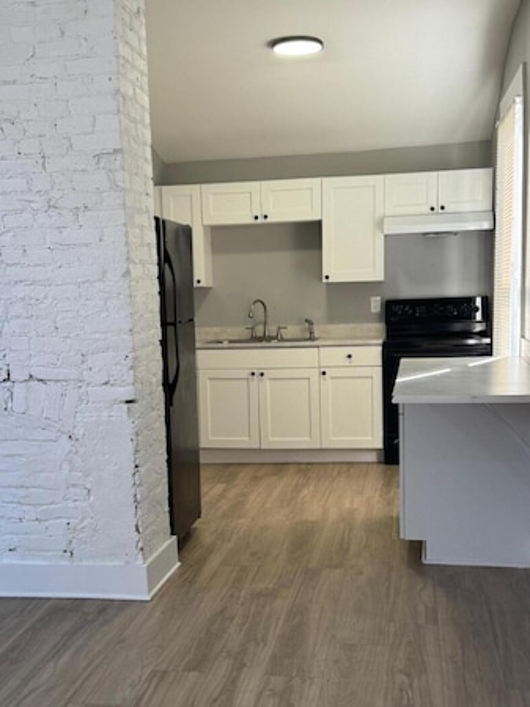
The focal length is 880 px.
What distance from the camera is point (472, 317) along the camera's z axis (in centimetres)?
636

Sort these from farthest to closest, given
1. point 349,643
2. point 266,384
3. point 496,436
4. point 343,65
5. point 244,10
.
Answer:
point 266,384 → point 343,65 → point 244,10 → point 496,436 → point 349,643

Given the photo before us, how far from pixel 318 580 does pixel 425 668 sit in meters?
1.00

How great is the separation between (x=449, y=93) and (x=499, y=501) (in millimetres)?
3082

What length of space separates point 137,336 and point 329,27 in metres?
2.23

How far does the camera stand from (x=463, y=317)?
20.9 feet

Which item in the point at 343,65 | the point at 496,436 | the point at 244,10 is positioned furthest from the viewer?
the point at 343,65

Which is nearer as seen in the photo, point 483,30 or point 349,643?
point 349,643

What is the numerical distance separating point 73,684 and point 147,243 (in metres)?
1.89

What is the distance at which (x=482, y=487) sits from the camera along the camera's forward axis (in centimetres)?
388

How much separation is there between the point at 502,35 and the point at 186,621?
12.1ft

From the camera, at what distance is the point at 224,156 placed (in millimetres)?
6937

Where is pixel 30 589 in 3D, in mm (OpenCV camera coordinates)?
(-1007, 1014, 3683)

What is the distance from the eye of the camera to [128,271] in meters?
3.58

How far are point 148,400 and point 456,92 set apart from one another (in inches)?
130

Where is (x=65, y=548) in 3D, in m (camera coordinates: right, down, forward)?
(-0.85, 0.83, 3.67)

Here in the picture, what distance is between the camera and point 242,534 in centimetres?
461

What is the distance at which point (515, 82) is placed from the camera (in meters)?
4.75

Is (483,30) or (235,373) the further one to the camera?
(235,373)

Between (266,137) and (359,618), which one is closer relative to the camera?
(359,618)

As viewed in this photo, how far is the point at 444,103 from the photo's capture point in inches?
238

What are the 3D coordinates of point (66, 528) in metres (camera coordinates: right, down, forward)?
(-0.84, 0.74, 3.67)

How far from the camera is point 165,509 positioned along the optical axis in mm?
4010
